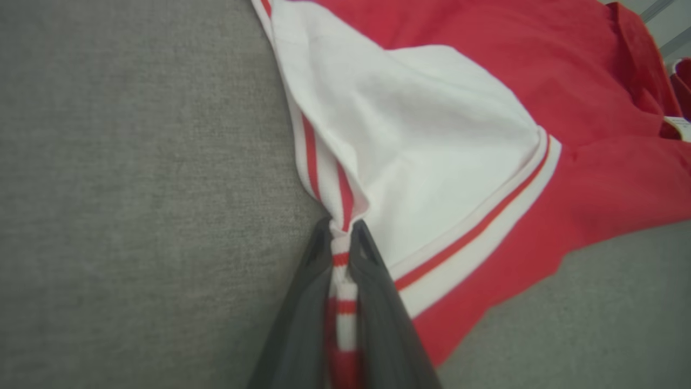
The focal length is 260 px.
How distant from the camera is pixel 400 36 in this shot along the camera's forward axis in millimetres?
144

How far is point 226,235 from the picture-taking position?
88 mm

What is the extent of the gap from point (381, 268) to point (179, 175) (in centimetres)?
7.4

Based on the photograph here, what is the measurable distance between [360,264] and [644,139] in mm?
258

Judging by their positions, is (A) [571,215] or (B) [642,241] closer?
(A) [571,215]

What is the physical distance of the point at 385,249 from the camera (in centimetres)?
9.7

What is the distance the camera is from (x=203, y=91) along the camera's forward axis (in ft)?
0.338

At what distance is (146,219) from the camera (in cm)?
8.2

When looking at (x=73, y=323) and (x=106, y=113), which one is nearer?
(x=73, y=323)

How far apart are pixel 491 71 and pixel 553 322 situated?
0.145 meters

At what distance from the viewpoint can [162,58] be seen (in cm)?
10.2

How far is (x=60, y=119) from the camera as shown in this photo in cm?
8.3

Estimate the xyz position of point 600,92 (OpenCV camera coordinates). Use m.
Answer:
(0.197, -0.088, 0.197)

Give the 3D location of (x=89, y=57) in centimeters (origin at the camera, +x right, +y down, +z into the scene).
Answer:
(-9.7, -5.5, 9.3)

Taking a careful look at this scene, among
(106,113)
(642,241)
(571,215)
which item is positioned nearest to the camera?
(106,113)

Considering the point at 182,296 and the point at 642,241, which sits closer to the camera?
the point at 182,296

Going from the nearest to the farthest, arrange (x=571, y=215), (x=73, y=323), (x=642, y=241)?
(x=73, y=323) < (x=571, y=215) < (x=642, y=241)

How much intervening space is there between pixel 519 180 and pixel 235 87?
5.33 inches

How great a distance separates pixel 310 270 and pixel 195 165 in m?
0.057

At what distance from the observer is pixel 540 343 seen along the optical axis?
0.407 ft

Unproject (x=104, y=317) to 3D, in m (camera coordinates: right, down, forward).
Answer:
(-0.069, 0.032, 0.071)

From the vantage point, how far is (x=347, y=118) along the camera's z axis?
0.102m

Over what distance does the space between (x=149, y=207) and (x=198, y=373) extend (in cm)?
5.3
